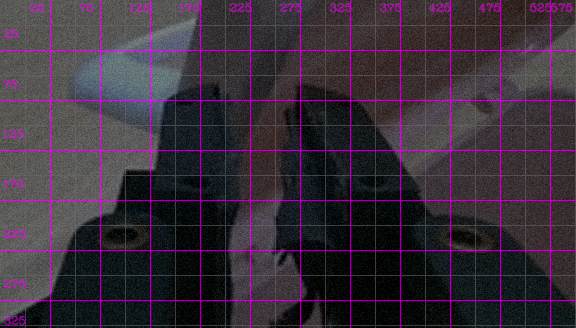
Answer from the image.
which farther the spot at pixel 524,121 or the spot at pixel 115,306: The spot at pixel 524,121.
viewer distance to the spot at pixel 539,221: 35 cm.
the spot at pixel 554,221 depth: 34 cm.
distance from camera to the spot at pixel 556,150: 32 cm.
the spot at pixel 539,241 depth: 35 cm.
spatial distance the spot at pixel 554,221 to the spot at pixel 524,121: 6 cm.
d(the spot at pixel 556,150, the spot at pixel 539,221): 5 cm.
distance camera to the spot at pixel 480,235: 8 cm.
